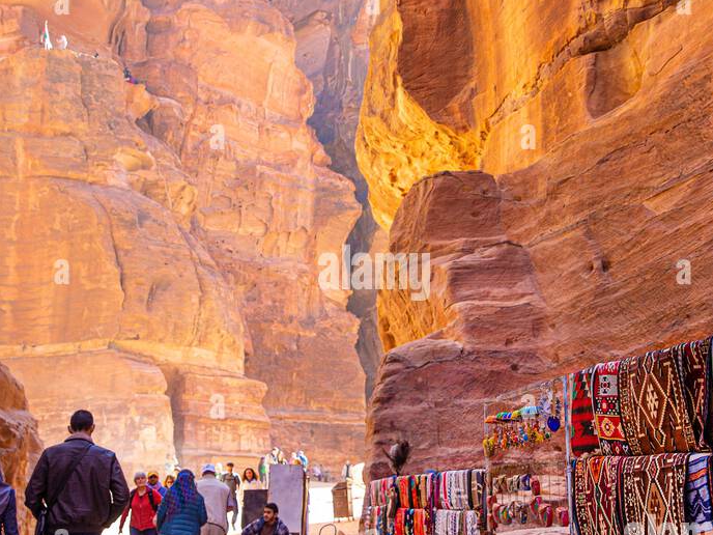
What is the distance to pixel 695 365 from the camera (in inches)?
185

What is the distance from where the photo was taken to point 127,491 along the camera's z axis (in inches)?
305

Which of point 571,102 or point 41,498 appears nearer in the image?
point 41,498

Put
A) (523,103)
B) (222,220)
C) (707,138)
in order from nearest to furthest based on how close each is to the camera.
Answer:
1. (707,138)
2. (523,103)
3. (222,220)

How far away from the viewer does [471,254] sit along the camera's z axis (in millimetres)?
17021

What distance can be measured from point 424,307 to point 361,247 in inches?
1826

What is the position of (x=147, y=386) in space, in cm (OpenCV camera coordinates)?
(-938, 537, 3998)

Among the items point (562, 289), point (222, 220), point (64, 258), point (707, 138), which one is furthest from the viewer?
point (222, 220)

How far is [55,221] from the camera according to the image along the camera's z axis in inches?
1675

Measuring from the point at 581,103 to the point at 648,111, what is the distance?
2853 mm

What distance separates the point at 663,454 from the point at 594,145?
10.9m

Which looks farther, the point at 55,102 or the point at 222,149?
the point at 222,149

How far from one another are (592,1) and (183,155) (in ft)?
133

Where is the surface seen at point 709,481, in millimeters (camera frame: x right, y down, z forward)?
(1832, 1111, 4522)

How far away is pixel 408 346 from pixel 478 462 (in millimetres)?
2476

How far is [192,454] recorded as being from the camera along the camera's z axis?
41.5 metres

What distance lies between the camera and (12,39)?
159ft

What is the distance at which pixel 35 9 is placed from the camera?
164ft

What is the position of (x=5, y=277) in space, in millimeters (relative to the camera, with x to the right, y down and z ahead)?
(-16358, 500, 41917)

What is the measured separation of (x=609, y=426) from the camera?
5508 mm

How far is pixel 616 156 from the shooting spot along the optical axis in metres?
14.5

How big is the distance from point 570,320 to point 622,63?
16.5ft

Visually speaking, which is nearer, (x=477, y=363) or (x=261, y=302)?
(x=477, y=363)
